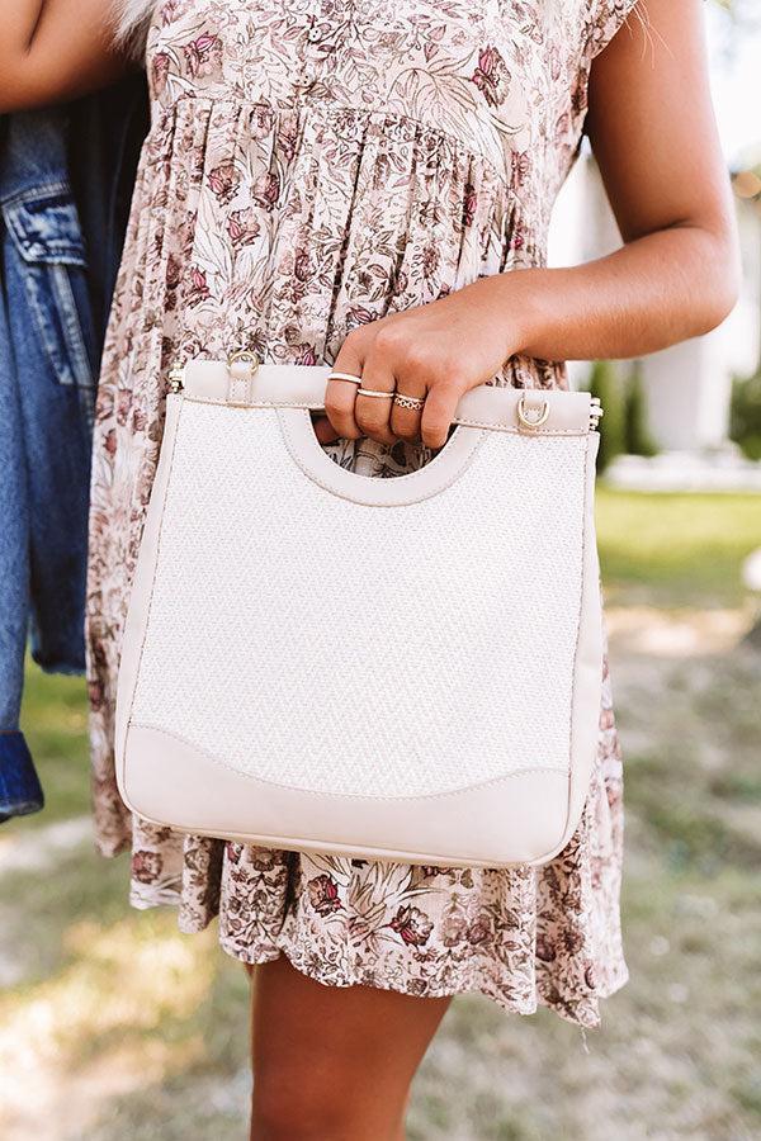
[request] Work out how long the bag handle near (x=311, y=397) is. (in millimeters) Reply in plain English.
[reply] Based on the photo, the length of the bag handle near (x=311, y=397) is estimated at 279 mm.
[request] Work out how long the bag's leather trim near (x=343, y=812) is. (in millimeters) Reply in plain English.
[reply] Based on the photo, the length of the bag's leather trim near (x=343, y=812) is estimated at 283 mm.
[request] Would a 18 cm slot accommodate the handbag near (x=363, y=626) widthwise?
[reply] No.
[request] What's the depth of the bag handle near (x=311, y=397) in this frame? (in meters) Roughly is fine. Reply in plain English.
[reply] The bag handle near (x=311, y=397) sits 1.18 m from the camera.
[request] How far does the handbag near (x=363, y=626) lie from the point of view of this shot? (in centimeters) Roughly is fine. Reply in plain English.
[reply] The estimated depth of the handbag near (x=363, y=626) from the camera is 116 cm.
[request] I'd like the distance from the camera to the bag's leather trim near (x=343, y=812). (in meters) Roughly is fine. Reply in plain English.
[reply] Seen from the camera, the bag's leather trim near (x=343, y=812) lies at a depth of 1.16 m.
